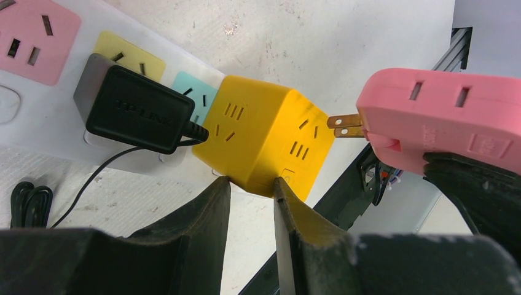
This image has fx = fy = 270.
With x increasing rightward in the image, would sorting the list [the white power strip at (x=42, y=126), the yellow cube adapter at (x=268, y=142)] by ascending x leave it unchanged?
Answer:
yes
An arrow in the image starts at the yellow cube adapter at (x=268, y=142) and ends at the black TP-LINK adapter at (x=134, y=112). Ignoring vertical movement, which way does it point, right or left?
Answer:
left
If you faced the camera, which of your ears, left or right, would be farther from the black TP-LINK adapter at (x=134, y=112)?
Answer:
left
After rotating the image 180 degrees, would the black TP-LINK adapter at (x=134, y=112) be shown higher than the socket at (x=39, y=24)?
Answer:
yes
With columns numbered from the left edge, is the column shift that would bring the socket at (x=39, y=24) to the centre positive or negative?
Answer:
positive
